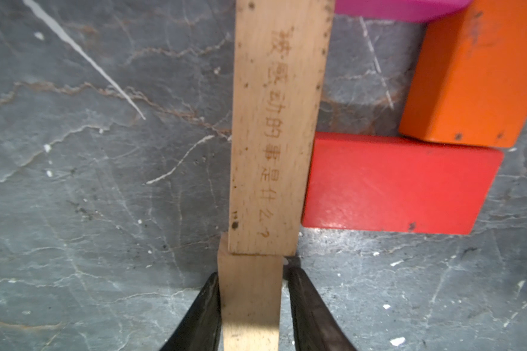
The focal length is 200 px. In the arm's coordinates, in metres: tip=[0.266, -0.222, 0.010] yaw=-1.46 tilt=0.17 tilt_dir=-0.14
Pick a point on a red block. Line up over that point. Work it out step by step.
Red block: at (386, 184)
Where the gripper would land: (256, 285)
Gap right in the picture ≈ 0.040 m
Gap up in the picture ≈ 0.054 m
Picture right, in the arm's axes = (cos(yaw), sin(yaw)) = (cos(-1.46), sin(-1.46)) = (0.111, -0.994)
Picture up, in the arm's axes = (-sin(yaw), cos(yaw)) = (0.994, 0.111)
Move = gap right × picture right + gap up × picture up = 0.040 × (0.111, -0.994) + 0.054 × (0.994, 0.111) = (0.058, -0.034) m
Target = tip + move = (0.266, -0.222) + (0.058, -0.034) = (0.324, -0.256) m
Length of the move = √(0.058² + (-0.034)²) = 0.067 m
Lined up to begin with (within 0.02 m)? 0.067 ≥ 0.02, so no
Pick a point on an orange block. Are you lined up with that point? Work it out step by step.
Orange block: at (480, 71)
Where the gripper would land: (256, 285)
Gap right in the picture ≈ 0.060 m
Gap up in the picture ≈ 0.084 m
Picture right, in the arm's axes = (cos(yaw), sin(yaw)) = (cos(-1.46), sin(-1.46)) = (0.111, -0.994)
Picture up, in the arm's axes = (-sin(yaw), cos(yaw)) = (0.994, 0.111)
Move = gap right × picture right + gap up × picture up = 0.060 × (0.111, -0.994) + 0.084 × (0.994, 0.111) = (0.090, -0.050) m
Target = tip + move = (0.266, -0.222) + (0.090, -0.050) = (0.356, -0.272) m
Length of the move = √(0.090² + (-0.050)²) = 0.103 m
Lined up (within 0.02 m)? 0.103 ≥ 0.02, so no
